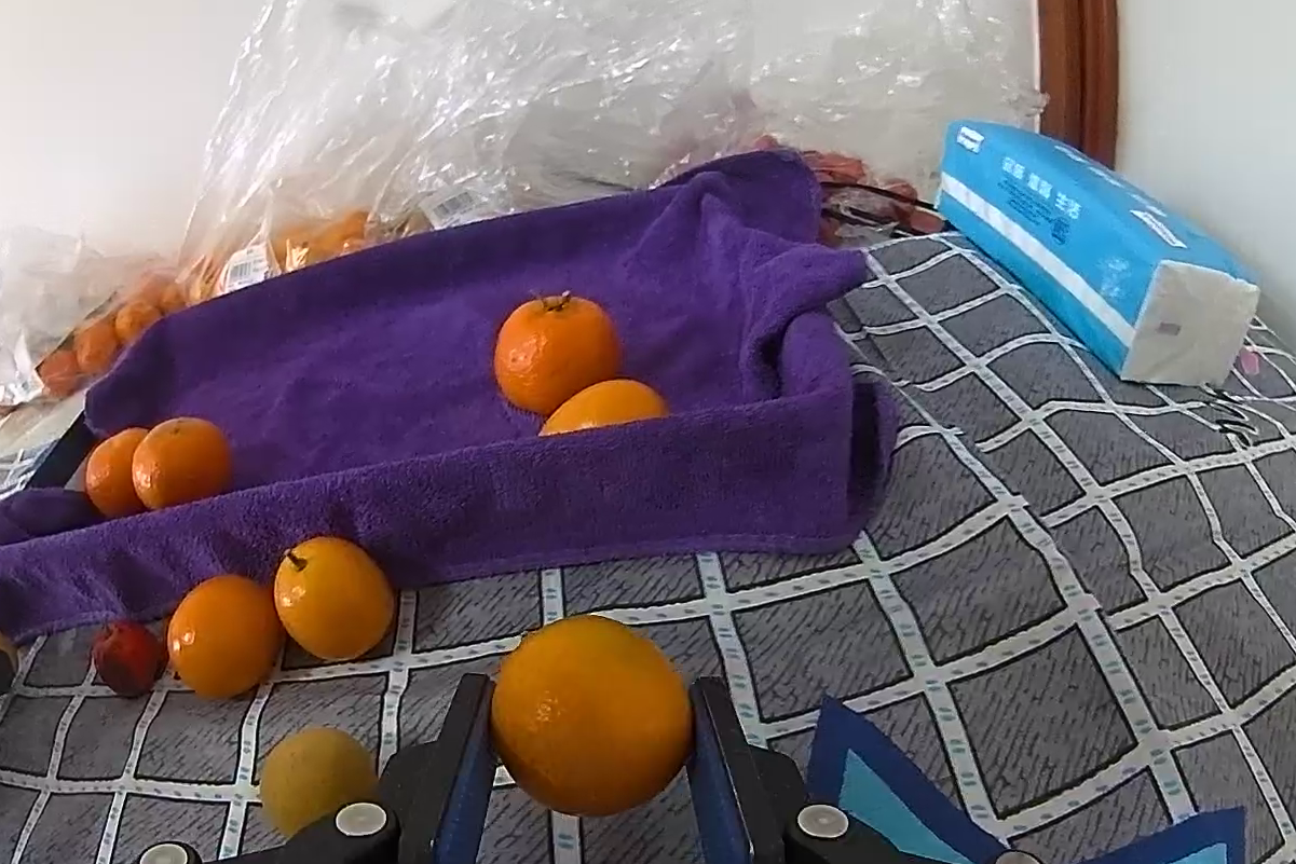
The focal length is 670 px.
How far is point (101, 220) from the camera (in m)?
0.426
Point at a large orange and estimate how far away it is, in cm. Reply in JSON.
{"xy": [588, 709], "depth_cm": 9.7}
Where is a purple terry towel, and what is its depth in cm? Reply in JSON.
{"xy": [349, 383], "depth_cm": 27.5}
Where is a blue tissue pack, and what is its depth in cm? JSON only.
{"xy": [1140, 286], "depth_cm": 16.3}
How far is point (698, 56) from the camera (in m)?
0.267
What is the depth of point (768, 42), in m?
0.376
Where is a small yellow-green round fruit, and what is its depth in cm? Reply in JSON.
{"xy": [318, 768], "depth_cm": 12.4}
